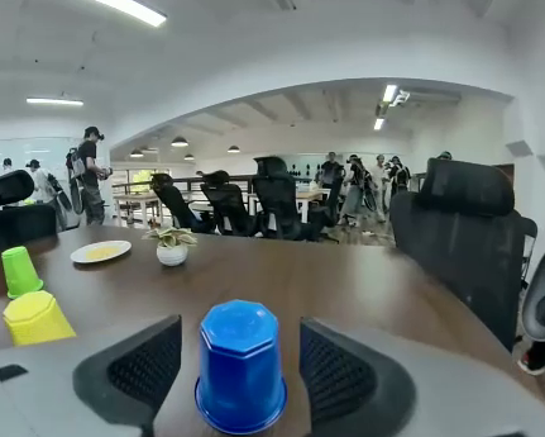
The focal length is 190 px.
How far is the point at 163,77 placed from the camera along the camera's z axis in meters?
2.882

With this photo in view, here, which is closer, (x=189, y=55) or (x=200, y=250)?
(x=200, y=250)

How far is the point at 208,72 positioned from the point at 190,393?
3.605m

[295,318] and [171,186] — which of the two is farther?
[171,186]

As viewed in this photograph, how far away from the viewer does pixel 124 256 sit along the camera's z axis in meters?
0.358

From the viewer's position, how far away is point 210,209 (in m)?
2.263

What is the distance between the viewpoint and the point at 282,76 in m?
2.170

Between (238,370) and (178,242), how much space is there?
295 millimetres

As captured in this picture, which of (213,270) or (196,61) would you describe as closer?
(213,270)

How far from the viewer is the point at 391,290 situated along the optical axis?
0.294 metres

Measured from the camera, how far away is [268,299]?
26.1 cm

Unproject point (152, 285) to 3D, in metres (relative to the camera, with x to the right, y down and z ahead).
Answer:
(-0.194, 0.111, 0.262)

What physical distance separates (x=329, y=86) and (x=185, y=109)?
2.338 metres

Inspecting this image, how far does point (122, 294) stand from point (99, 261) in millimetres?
172

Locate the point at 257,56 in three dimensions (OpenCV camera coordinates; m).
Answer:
(-0.128, -2.253, 2.216)

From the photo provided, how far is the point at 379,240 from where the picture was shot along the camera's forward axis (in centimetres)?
312.5

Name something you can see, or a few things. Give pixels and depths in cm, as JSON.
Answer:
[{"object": "blue cup", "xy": [240, 343], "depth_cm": 9.1}]

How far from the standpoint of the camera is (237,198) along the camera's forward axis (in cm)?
170.7
